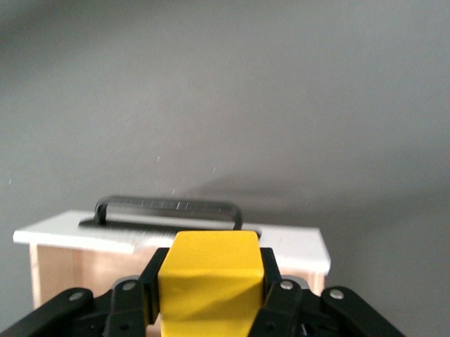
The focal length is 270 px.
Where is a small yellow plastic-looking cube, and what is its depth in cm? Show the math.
Position in the image: (211, 272)
Endpoints: (158, 283), (262, 283)
Size in pixels = 262 - 158 = 104 px
Physical size: about 4.7 cm
Distance = focal length * physical size / size in pixels = 270 * 4.7 / 104 = 12.2 cm
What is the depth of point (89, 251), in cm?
35.6
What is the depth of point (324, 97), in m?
0.382
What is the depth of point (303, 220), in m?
0.417
